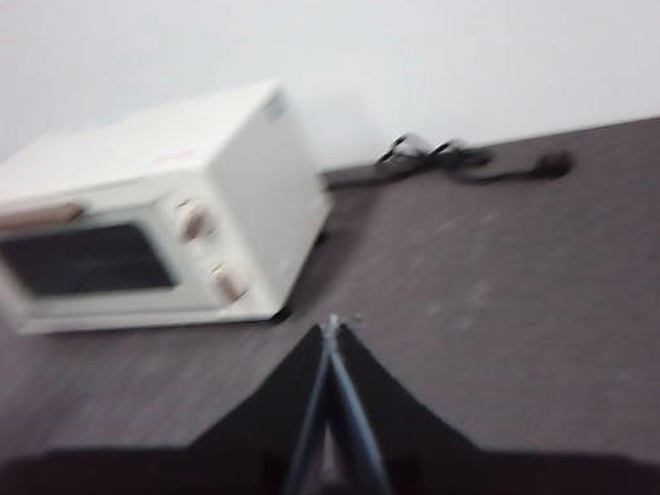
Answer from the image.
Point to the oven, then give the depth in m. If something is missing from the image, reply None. x=137, y=230, 0.55m
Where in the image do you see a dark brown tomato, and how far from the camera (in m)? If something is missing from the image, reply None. None
